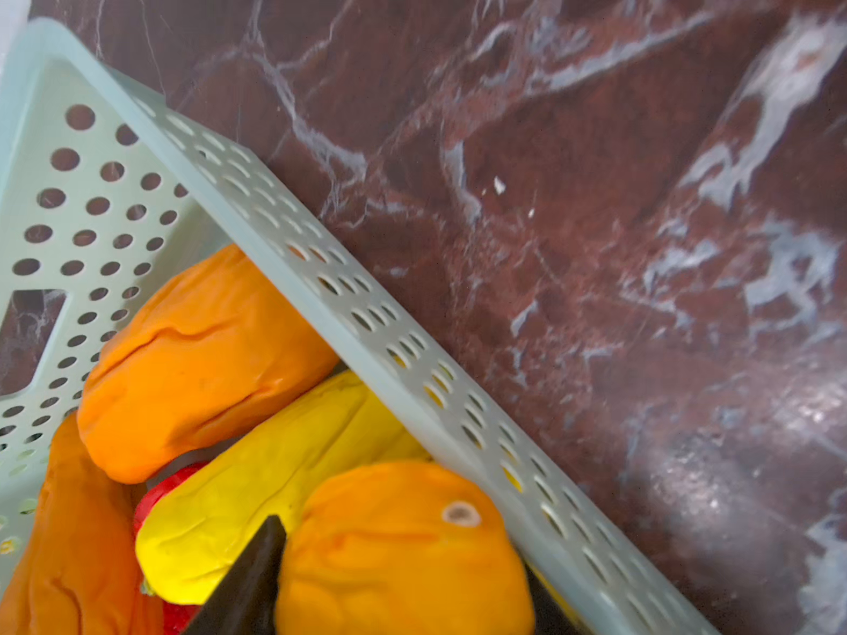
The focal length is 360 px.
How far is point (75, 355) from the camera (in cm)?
18.5
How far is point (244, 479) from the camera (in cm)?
11.3
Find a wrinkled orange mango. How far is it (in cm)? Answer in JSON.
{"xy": [450, 564], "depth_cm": 6.0}
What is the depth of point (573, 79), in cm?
12.6
